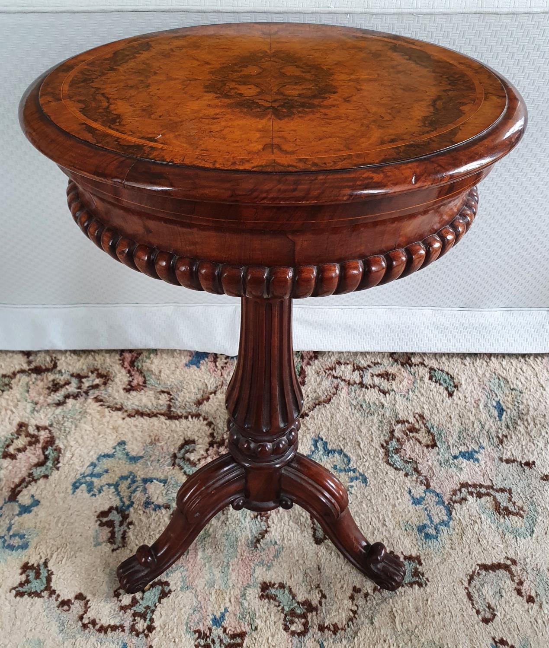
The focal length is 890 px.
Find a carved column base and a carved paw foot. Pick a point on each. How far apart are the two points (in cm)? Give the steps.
Carved column base: at (263, 459), depth ≈ 116.3 cm
Carved paw foot: at (384, 567), depth ≈ 119.2 cm
Offset in the image plane ≈ 21.9 cm
Depth offset = 119.2 - 116.3 = 2.9 cm
Distance = √(offset in the image plane² + depth offset²) = √(21.9² + 2.9²) = 22.1 cm
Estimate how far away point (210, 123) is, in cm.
85.7
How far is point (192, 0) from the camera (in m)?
1.285
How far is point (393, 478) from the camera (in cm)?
137.8
